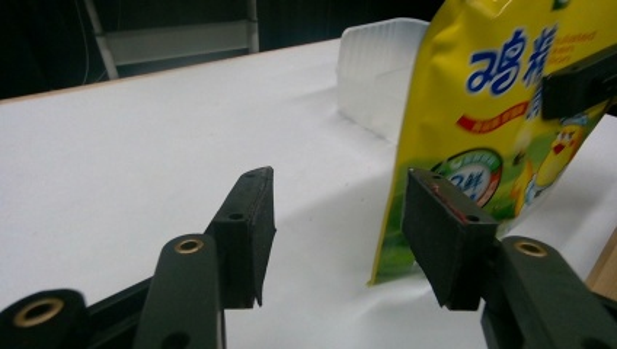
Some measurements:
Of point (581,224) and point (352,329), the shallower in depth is point (352,329).
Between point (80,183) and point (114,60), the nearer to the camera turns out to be point (80,183).
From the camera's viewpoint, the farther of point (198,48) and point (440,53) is point (198,48).
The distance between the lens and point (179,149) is 31.1 centimeters.
